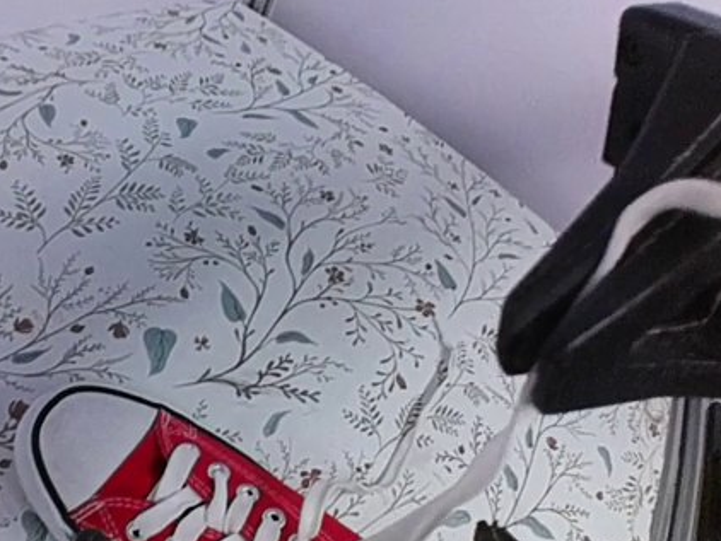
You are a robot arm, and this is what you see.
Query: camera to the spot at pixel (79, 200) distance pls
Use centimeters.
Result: 35.9cm
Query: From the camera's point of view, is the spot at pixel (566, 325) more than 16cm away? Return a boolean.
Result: false
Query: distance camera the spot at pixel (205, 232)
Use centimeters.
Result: 39.3cm
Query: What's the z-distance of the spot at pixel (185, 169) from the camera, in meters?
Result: 0.429m
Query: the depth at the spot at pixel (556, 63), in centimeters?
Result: 59.5cm
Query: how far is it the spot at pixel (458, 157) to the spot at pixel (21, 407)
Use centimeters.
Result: 51.8cm
